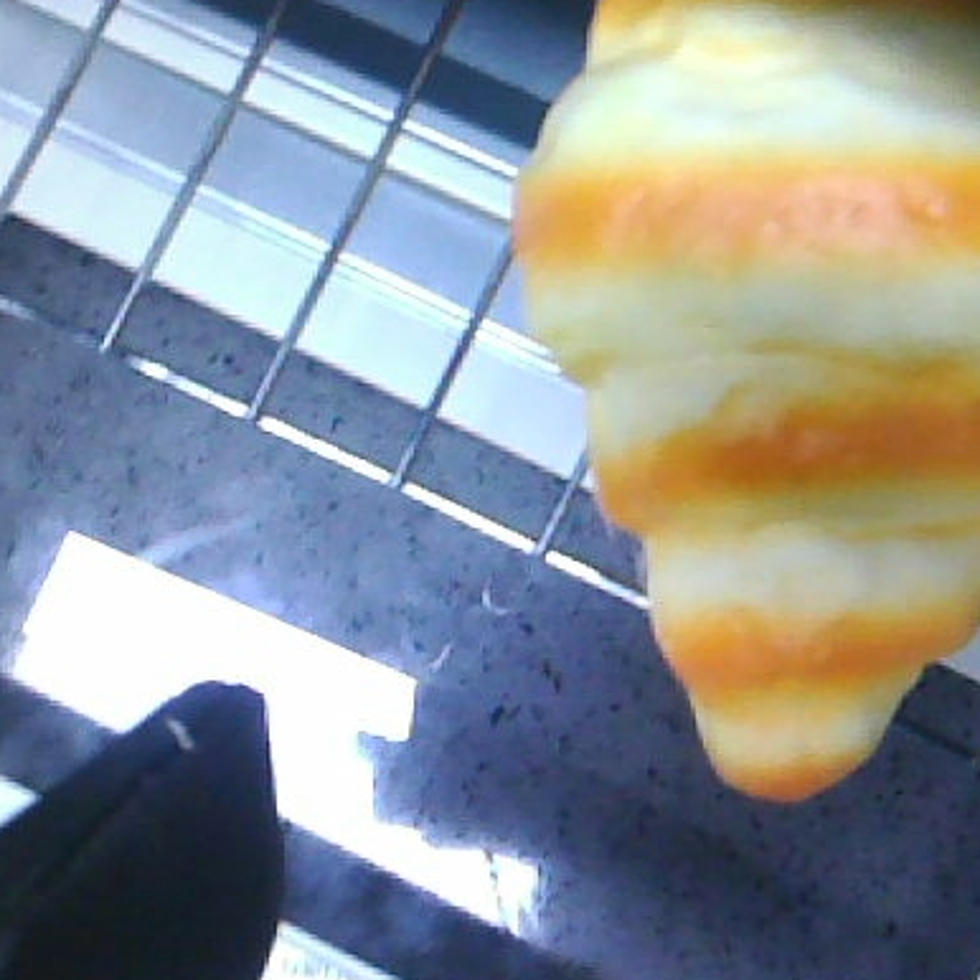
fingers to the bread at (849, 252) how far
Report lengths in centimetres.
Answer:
5.8
